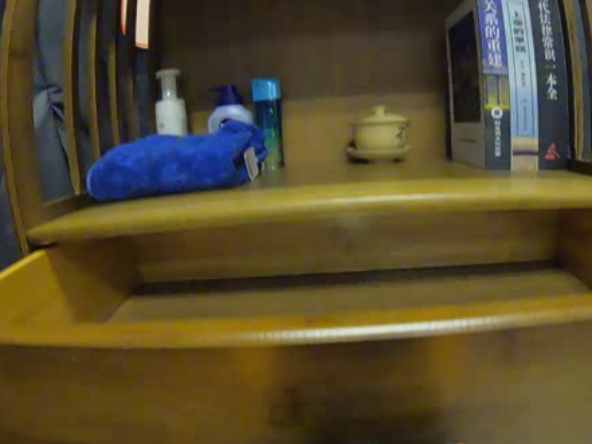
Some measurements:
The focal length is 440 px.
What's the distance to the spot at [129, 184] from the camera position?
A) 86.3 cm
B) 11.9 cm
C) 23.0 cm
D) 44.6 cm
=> D
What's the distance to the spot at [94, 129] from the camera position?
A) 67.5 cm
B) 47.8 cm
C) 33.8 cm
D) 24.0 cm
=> B
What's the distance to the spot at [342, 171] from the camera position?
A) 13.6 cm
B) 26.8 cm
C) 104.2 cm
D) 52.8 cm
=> D
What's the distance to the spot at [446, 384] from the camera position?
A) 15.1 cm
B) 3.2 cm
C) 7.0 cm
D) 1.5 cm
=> A
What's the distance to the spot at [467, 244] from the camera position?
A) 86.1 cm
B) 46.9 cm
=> B
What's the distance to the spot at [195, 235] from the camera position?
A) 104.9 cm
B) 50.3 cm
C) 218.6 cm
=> B
